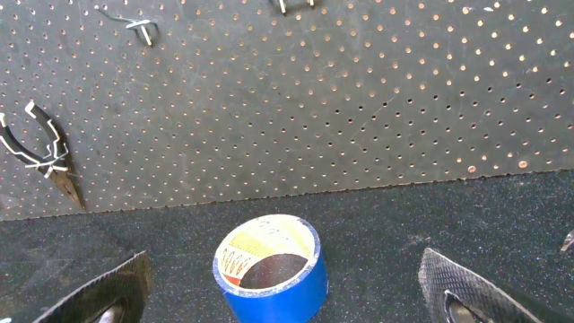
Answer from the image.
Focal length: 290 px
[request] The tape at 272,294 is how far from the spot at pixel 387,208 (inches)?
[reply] 7.0 in.
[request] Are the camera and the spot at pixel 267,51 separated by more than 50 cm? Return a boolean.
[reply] False
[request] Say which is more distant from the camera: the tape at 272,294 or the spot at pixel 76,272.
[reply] The spot at pixel 76,272.
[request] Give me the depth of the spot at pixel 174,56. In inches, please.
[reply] 13.0 in.
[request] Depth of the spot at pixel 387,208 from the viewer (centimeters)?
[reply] 33.0 cm.
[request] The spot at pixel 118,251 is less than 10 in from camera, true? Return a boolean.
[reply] False
